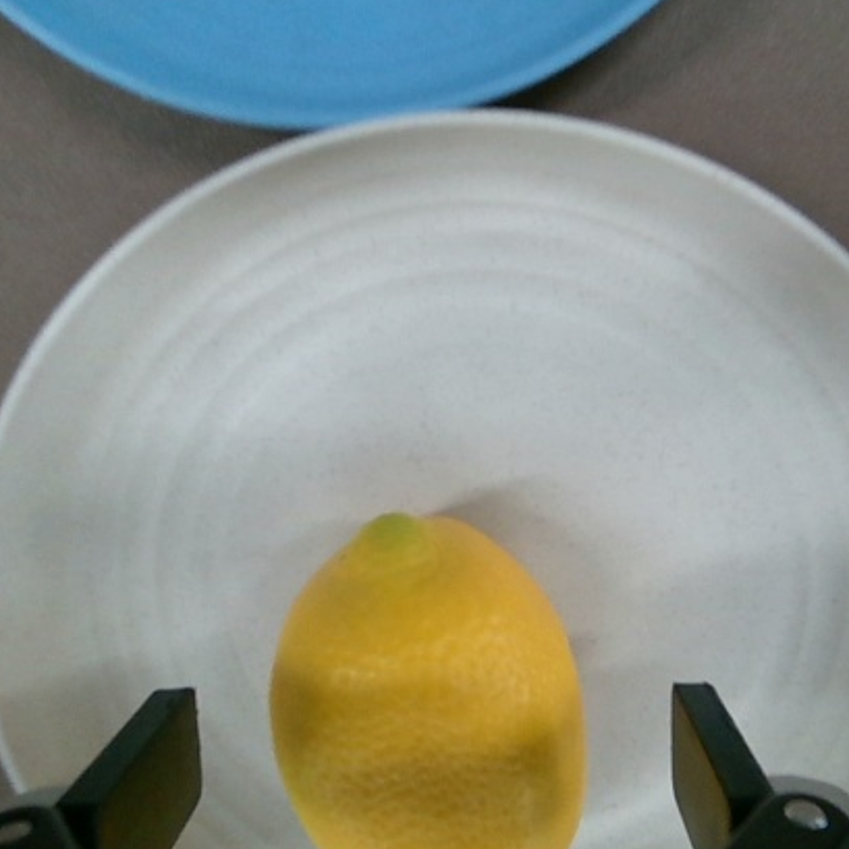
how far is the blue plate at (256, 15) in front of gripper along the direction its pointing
1.9 centimetres
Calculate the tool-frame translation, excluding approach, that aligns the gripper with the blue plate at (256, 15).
3.7 centimetres left, then 14.0 centimetres up
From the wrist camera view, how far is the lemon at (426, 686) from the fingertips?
2.1 centimetres
